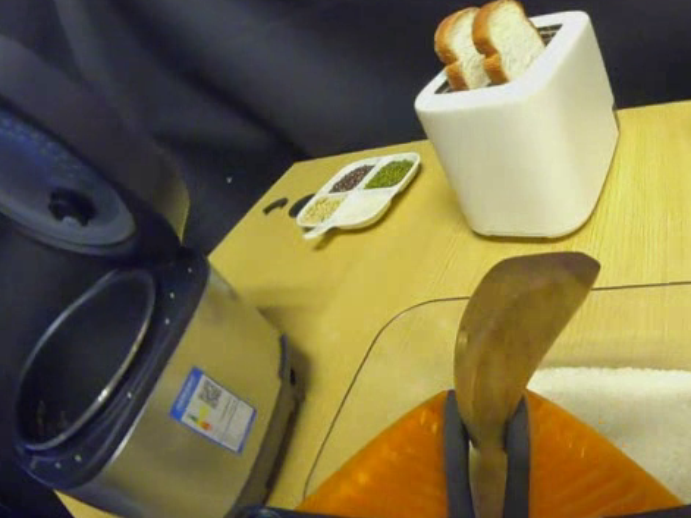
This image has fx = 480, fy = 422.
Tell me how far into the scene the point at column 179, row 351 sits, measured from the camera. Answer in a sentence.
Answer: The point at column 179, row 351 lies at roughly 264 mm from the camera.
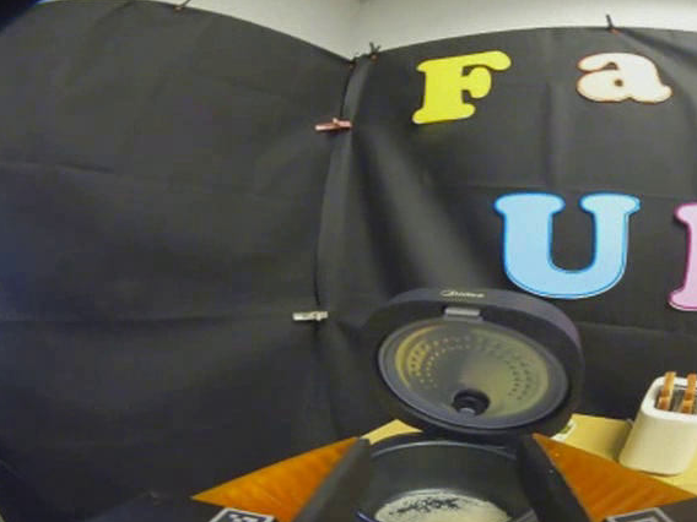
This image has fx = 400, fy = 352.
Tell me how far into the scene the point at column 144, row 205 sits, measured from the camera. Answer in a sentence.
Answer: The point at column 144, row 205 lies at roughly 933 mm from the camera.
